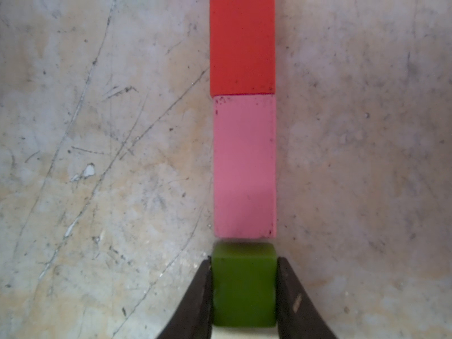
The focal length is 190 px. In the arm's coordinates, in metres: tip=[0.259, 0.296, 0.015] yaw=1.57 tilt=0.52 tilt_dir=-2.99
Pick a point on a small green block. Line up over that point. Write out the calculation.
Small green block: at (244, 289)
Spot straight below the gripper: (242, 276)
Error right in the picture ≈ 0.001 m
Error up in the picture ≈ -0.002 m
Picture right, in the arm's axes = (cos(yaw), sin(yaw)) = (cos(1.57), sin(1.57)) = (0.001, 1.000)
Picture up, in the arm's axes = (-sin(yaw), cos(yaw)) = (-1.000, 0.001)
Move = error right × picture right + error up × picture up = 0.001 × (0.001, 1.000) + (-0.002) × (-1.000, 0.001) = (0.002, 0.001) m
New position = tip + move = (0.259, 0.296) + (0.002, 0.001) = (0.261, 0.297) m
Length of the move = √(0.002² + 0.001²) = 0.002 m
Lined up to begin with (within 0.02 m)? 0.002 < 0.02, so yes
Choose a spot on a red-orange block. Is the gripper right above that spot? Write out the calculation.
Red-orange block: at (242, 47)
Spot straight below the gripper: (242, 276)
Error right in the picture ≈ 0.000 m
Error up in the picture ≈ 0.100 m
Picture right, in the arm's axes = (cos(yaw), sin(yaw)) = (cos(1.57), sin(1.57)) = (0.001, 1.000)
Picture up, in the arm's axes = (-sin(yaw), cos(yaw)) = (-1.000, 0.001)
Move = error right × picture right + error up × picture up = 0.000 × (0.001, 1.000) + 0.100 × (-1.000, 0.001) = (-0.100, 0.000) m
New position = tip + move = (0.259, 0.296) + (-0.100, 0.000) = (0.159, 0.296) m
Length of the move = √((-0.100)² + 0.000²) = 0.100 m
Lined up (within 0.02 m)? 0.100 ≥ 0.02, so no
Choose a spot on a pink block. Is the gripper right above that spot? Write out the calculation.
Pink block: at (245, 165)
Spot straight below the gripper: (242, 276)
Error right in the picture ≈ 0.002 m
Error up in the picture ≈ 0.051 m
Picture right, in the arm's axes = (cos(yaw), sin(yaw)) = (cos(1.57), sin(1.57)) = (0.001, 1.000)
Picture up, in the arm's axes = (-sin(yaw), cos(yaw)) = (-1.000, 0.001)
Move = error right × picture right + error up × picture up = 0.002 × (0.001, 1.000) + 0.051 × (-1.000, 0.001) = (-0.051, 0.002) m
New position = tip + move = (0.259, 0.296) + (-0.051, 0.002) = (0.208, 0.298) m
Length of the move = √((-0.051)² + 0.002²) = 0.051 m
Lined up (within 0.02 m)? 0.051 ≥ 0.02, so no
